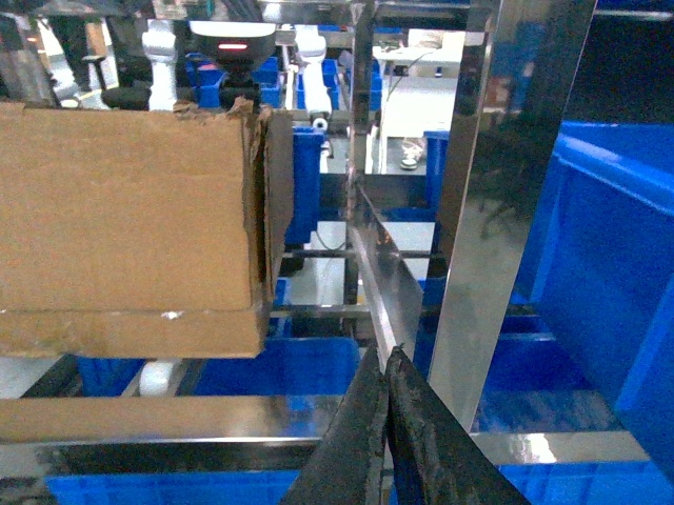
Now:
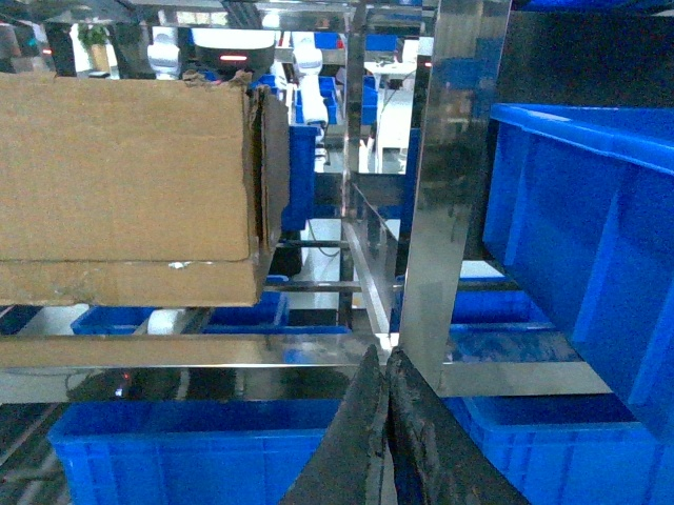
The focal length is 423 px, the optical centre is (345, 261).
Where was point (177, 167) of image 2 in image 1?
[168, 210]
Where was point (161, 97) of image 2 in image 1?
[148, 131]
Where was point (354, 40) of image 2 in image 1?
[363, 35]
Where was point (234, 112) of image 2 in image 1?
[232, 147]
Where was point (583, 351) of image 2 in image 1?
[627, 420]
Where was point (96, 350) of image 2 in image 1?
[80, 419]
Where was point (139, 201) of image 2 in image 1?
[126, 247]
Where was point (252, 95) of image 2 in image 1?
[253, 127]
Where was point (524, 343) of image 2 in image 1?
[559, 406]
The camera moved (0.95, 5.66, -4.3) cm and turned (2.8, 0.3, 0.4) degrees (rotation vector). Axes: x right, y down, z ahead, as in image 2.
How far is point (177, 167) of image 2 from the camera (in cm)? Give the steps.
Same point in image 1: (168, 210)
Lens distortion: small
With the camera's turn undone = (168, 210) rotated by (-2.8, -0.3, -0.4) degrees = (166, 232)
Shift in y = 232 - 167 = 65 px
Pixels from centre = 232 - 261 = -29 px
Depth = (focal length * move down - pixels from centre * move ahead) / shift = (423 * 5.66 - (-29) * (-4.3)) / 65 = (2394.18 - 124.7) / 65 = 2269.48 / 65 = 34.9 cm
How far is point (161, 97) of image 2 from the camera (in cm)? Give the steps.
Same point in image 1: (148, 131)
Lens distortion: small
With the camera's turn undone = (148, 131) rotated by (-2.8, -0.3, -0.4) degrees = (147, 154)
Shift in y = 154 - 97 = 57 px
Pixels from centre = 154 - 261 = -107 px
Depth = (focal length * move down - pixels from centre * move ahead) / shift = (423 * 5.66 - (-107) * (-4.3)) / 57 = (2394.18 - 460.1) / 57 = 1934.08 / 57 = 33.9 cm
